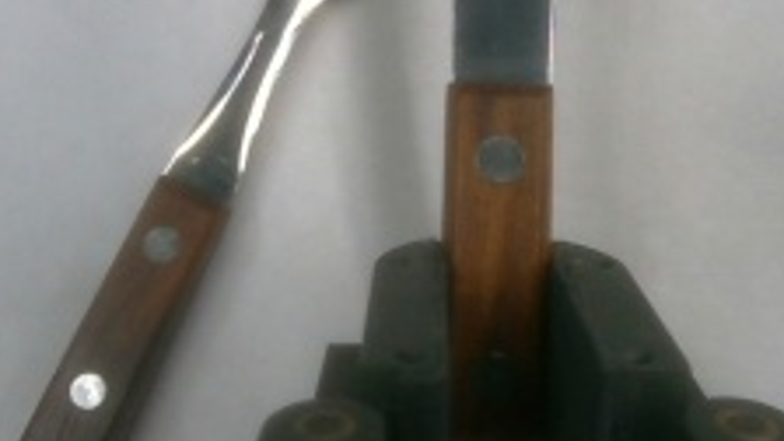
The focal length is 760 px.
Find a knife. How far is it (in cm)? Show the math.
Pixel: (484, 397)
Edges: (450, 250), (548, 253)
Span in pixels = sqrt((548 - 450)^2 + (253 - 250)^2) = 98 px
Actual span: about 1.1 cm
Depth = focal length * actual span / span in pixels = 760 * 1.1 / 98 = 8.5 cm
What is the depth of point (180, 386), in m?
0.137
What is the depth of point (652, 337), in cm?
7.4
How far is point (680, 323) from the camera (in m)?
0.144
